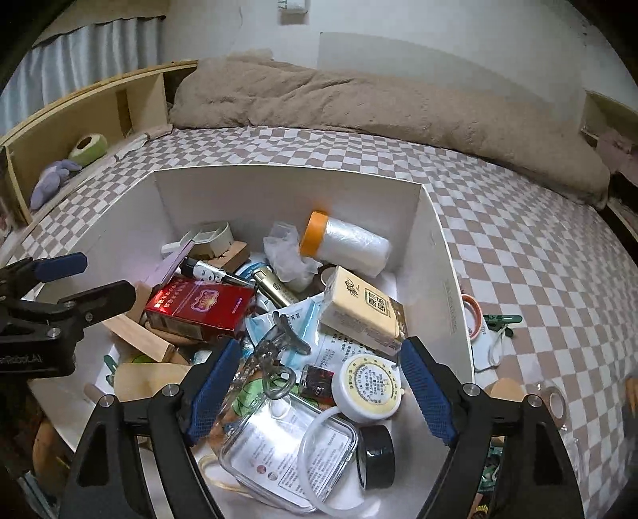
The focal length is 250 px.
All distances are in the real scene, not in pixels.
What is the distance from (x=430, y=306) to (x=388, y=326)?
41 mm

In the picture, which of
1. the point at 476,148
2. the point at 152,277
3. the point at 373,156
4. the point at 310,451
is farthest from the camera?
the point at 476,148

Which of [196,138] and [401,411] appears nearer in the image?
[401,411]

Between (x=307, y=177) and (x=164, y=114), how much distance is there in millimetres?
982

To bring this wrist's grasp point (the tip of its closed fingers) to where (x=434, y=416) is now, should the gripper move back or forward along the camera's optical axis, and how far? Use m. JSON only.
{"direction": "back", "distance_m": 0.064}

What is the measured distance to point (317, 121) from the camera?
0.702m

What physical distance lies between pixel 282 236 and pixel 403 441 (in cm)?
19.9

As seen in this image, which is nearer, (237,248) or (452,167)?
(237,248)

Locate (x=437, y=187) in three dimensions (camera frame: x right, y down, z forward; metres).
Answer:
(0.248, -0.186, 0.461)

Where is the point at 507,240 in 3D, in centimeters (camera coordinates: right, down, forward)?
(33.8, -6.2, 35.1)

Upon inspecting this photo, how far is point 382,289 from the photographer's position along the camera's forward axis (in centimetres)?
26.0

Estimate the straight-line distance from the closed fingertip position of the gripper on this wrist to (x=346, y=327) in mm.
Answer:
53

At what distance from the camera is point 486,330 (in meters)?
0.219

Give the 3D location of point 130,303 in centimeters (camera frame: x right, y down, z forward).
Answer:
(-11.5, 1.8, 11.5)

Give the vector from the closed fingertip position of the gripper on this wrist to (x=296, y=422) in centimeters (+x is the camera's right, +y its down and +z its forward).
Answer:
(-1.8, 6.1, 1.3)

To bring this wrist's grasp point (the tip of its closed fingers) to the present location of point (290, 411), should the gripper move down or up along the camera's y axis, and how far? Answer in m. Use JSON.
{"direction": "down", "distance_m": 0.056}

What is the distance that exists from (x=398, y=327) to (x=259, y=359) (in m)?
0.109

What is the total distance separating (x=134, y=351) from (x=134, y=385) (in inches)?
2.01

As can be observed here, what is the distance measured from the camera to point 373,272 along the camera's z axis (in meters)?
0.231

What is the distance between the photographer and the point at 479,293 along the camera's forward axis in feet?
0.881

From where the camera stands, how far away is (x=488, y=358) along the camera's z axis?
199 millimetres

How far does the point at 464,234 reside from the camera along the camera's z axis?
355 millimetres

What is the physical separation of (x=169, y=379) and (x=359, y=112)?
84.1cm

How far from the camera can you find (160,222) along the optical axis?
0.267 meters

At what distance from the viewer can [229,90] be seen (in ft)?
2.163

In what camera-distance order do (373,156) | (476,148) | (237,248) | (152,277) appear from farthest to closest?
(476,148) > (373,156) > (237,248) > (152,277)
